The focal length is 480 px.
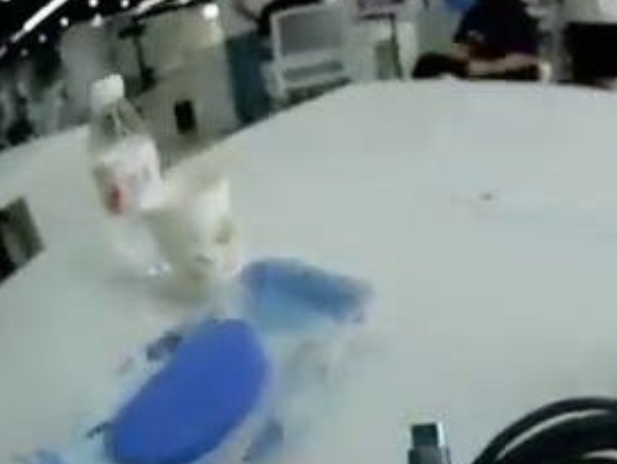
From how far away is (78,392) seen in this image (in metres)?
0.299

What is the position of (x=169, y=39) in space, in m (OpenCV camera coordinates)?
(-1.603, -2.101, 4.854)

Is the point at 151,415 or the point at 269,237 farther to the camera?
the point at 269,237

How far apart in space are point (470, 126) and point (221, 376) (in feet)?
1.677

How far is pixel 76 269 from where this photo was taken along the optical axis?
19.45 inches

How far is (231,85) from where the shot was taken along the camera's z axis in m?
3.541

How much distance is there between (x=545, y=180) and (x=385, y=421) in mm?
319

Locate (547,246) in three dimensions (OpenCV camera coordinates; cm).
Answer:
(17.1, 0.7, 31.9)

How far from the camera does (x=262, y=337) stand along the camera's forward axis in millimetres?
270

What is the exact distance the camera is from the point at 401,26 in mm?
3456

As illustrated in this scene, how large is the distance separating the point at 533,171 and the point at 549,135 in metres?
0.142

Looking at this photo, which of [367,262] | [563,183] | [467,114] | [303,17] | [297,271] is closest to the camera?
[297,271]

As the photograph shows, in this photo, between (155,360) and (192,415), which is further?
(155,360)

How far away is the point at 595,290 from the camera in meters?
0.264

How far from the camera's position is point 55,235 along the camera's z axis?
72.49 inches

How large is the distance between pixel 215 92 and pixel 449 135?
4.576 m

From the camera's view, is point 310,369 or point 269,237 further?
point 269,237

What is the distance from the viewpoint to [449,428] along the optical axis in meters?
0.201

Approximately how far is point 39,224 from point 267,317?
1.862 metres

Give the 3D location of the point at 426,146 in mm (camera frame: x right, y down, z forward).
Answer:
(139, -106, 571)

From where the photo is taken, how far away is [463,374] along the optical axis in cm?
23.0

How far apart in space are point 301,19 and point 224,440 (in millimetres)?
2858

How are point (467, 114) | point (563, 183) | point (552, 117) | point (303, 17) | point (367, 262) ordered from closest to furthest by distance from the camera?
point (367, 262) < point (563, 183) < point (552, 117) < point (467, 114) < point (303, 17)
